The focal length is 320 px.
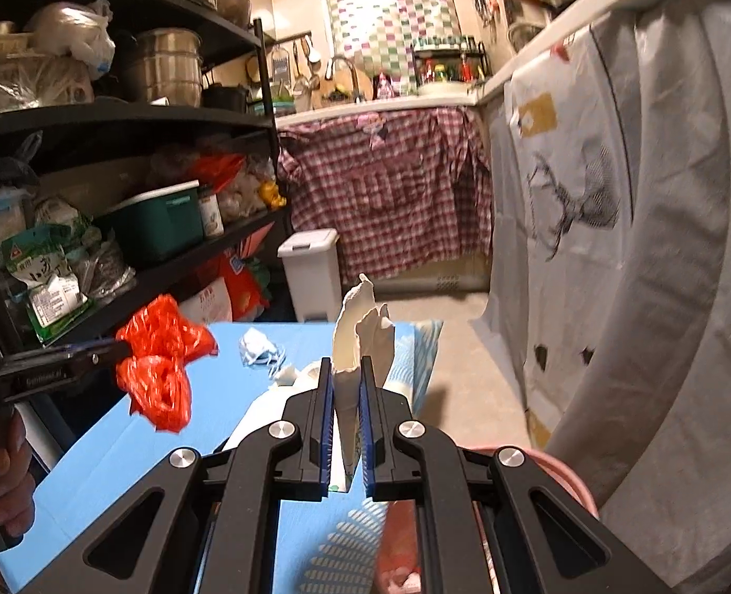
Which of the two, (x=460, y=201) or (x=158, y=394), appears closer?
(x=158, y=394)

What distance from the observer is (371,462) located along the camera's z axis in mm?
70

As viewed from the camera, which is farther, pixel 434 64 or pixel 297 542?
pixel 434 64

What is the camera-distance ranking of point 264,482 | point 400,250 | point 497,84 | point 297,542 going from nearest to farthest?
point 264,482, point 297,542, point 497,84, point 400,250

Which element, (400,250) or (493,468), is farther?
(400,250)

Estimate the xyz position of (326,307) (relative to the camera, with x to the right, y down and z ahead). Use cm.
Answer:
(-14.7, 3.9, 122.2)

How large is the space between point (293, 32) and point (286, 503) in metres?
2.130

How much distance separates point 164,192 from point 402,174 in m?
0.846

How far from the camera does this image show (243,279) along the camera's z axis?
1031 mm

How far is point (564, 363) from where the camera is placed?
48.4 cm

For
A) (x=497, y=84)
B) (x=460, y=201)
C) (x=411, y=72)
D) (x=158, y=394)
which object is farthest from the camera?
(x=411, y=72)

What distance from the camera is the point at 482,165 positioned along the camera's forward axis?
1.058 m

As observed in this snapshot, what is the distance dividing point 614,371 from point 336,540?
0.332 m

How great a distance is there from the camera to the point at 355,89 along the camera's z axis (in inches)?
55.26

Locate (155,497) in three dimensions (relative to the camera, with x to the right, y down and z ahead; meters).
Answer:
(-0.044, 0.043, 0.048)

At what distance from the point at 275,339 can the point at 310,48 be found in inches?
68.38

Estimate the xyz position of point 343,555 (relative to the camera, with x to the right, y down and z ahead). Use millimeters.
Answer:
(-14, 228, 216)

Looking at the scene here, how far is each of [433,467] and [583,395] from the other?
1.195 feet

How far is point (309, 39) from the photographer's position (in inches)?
55.64

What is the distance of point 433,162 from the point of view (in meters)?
1.115

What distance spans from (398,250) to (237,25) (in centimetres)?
111.2

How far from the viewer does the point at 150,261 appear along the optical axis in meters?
0.613

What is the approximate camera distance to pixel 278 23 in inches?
54.19
